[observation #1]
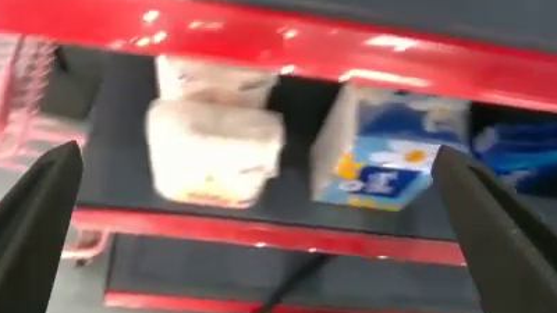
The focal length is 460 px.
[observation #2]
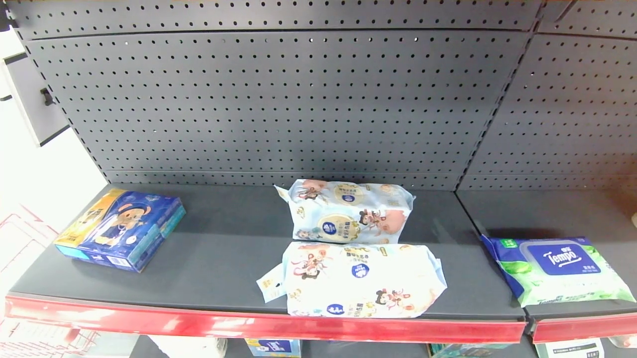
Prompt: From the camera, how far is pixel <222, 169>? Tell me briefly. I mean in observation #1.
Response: 0.593 m, roughly.

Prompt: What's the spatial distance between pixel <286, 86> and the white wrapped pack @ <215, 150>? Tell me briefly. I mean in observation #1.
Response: About 0.272 m, straight-line.

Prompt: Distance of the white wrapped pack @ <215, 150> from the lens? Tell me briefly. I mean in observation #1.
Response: Depth: 0.562 m.

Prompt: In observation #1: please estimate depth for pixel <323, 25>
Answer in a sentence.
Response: I'd estimate 0.310 m.

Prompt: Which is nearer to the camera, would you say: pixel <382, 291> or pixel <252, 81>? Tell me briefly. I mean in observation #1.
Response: Pixel <252, 81>.

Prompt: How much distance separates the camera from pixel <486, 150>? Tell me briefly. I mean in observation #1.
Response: 0.668 m from the camera.

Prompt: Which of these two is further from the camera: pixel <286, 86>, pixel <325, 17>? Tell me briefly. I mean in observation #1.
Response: Farther: pixel <286, 86>

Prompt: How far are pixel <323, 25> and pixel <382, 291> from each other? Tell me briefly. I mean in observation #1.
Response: Straight line: 0.881 m.

